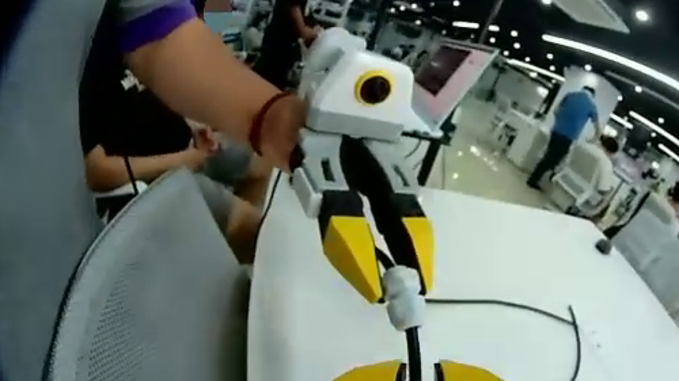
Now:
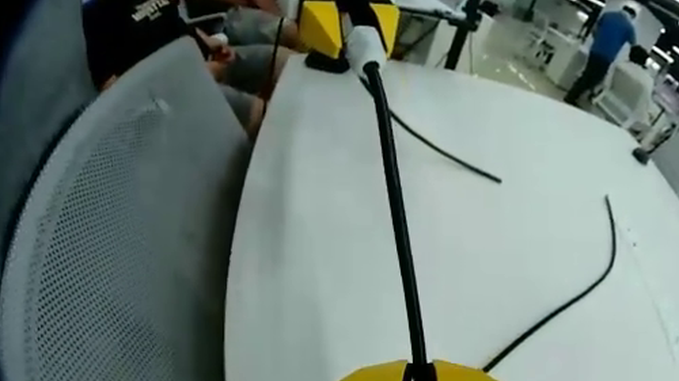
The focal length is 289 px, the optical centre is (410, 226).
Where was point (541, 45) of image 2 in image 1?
[503, 128]
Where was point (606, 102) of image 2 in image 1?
[565, 179]
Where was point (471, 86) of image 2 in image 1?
[448, 204]
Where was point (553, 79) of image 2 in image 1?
[515, 161]
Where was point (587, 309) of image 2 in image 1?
out of view
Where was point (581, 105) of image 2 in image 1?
[543, 187]
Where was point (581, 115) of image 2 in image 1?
[549, 217]
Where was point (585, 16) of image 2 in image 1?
[545, 92]
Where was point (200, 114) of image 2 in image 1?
[201, 257]
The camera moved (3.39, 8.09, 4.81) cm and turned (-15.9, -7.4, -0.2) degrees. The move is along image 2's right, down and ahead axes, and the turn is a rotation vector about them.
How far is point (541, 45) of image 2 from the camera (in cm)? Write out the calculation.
In image 1: (503, 128)
Lens distortion: too large to triangulate
Depth ~ 339.3 cm
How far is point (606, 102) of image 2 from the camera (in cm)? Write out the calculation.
In image 1: (565, 179)
Lens distortion: too large to triangulate
Depth ~ 216.1 cm
